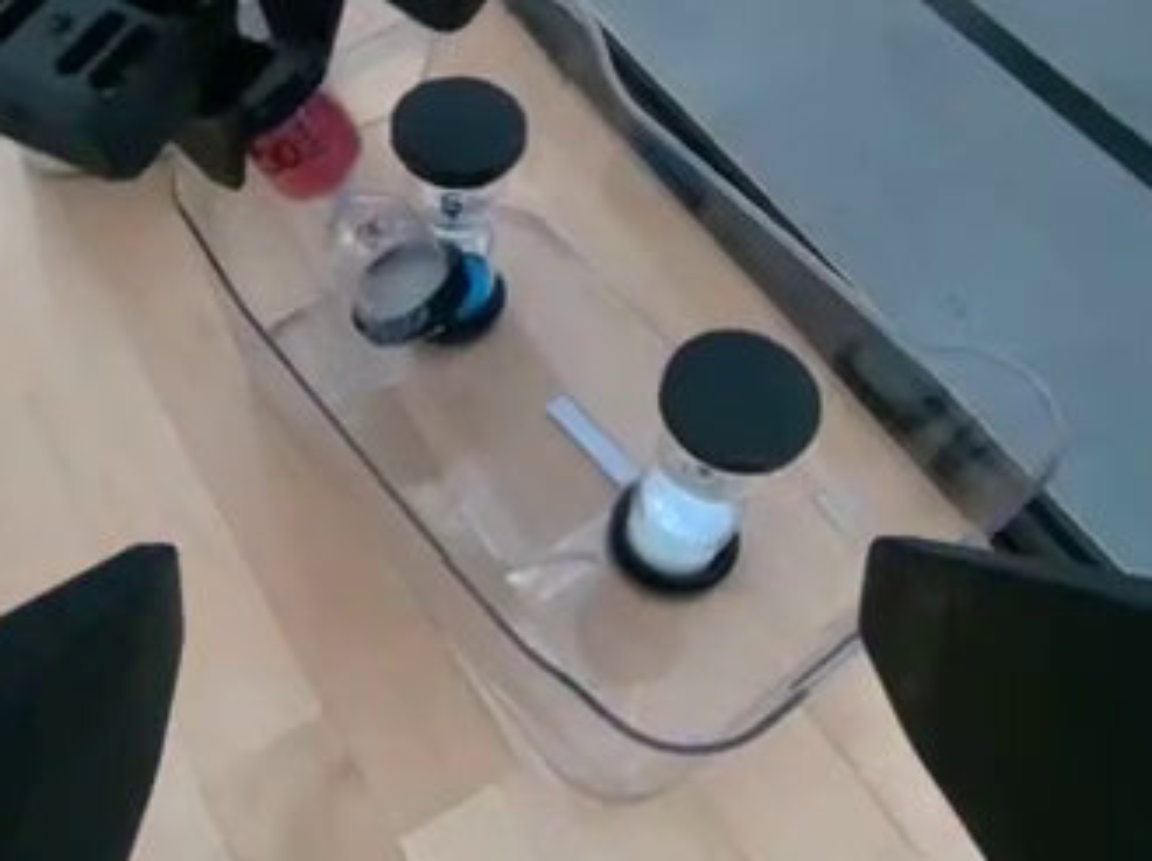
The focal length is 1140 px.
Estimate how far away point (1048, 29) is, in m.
1.86
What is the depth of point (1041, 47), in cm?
183.7
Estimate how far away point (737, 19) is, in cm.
185.5
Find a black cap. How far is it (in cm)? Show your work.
Pixel: (460, 124)
Endpoints: (390, 133), (523, 133)
Span in pixels = 523 - 390 = 133 px
True span: about 4.5 cm
Depth = focal length * true span / span in pixels = 1140 * 4.5 / 133 = 38.6 cm
